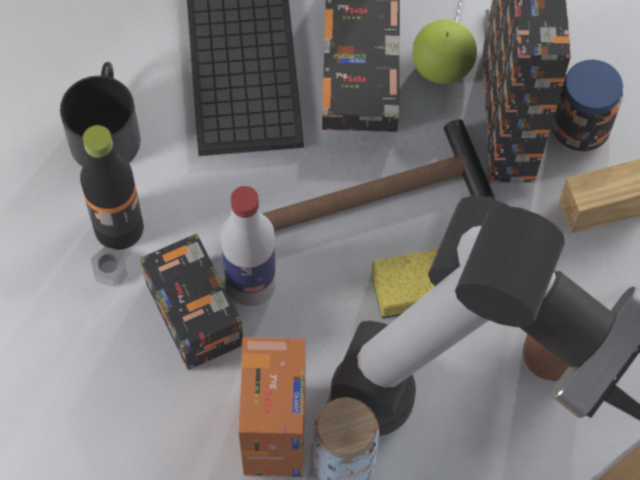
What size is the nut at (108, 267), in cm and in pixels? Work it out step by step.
Physical size ~ 4.8 cm
Endpoints: (104, 247), (113, 286)
Size in pixels = sqrt((113 - 104)**2 + (286 - 247)**2) = 40 px
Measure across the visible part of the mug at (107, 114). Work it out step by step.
Physical size ~ 8.9 cm
Endpoints: (64, 127), (134, 107)
Size in pixels = sqrt((134 - 64)**2 + (127 - 107)**2) = 73 px
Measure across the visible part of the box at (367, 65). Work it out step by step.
Physical size ~ 9.3 cm
Endpoints: (324, 64), (399, 66)
Size in pixels = sqrt((399 - 324)**2 + (66 - 64)**2) = 75 px
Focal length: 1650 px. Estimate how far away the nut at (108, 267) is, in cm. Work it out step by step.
Distance from the camera = focal length * physical size / size in pixels = 1650 * 4.8 / 40 = 198.0 cm
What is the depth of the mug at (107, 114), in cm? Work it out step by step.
Distance from the camera = focal length * physical size / size in pixels = 1650 * 8.9 / 73 = 201.2 cm
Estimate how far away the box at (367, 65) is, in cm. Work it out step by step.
Distance from the camera = focal length * physical size / size in pixels = 1650 * 9.3 / 75 = 204.6 cm
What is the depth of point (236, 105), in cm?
204.4
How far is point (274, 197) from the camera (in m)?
2.011
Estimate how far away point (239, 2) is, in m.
2.105
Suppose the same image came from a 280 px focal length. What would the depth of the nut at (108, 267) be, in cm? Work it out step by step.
Distance from the camera = focal length * physical size / size in pixels = 280 * 4.8 / 40 = 33.6 cm
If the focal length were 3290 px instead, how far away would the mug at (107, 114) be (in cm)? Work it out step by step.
Distance from the camera = focal length * physical size / size in pixels = 3290 * 8.9 / 73 = 401.1 cm
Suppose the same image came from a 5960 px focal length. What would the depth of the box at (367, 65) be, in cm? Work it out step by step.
Distance from the camera = focal length * physical size / size in pixels = 5960 * 9.3 / 75 = 739.0 cm
